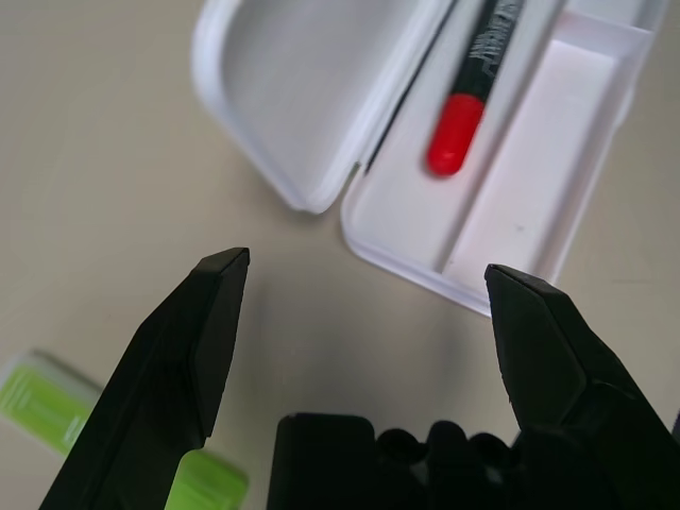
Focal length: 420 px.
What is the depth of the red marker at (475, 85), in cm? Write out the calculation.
Physical size ≈ 1.5 cm
Endpoints: (457, 79), (490, 91)
Size in the image = √((490 − 457)² + (91 − 79)²) = 35 px
Depth = focal length × physical size / size in the image = 420 × 1.5 / 35 = 18.0 cm
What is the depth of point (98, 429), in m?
0.07
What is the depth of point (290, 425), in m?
0.06
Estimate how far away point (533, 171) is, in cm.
17.6
